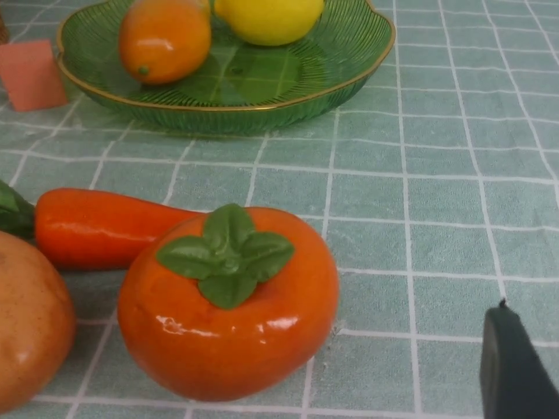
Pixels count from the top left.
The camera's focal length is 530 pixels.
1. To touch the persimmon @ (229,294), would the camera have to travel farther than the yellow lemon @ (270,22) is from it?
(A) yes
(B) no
B
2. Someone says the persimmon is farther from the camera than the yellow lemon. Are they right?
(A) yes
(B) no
B
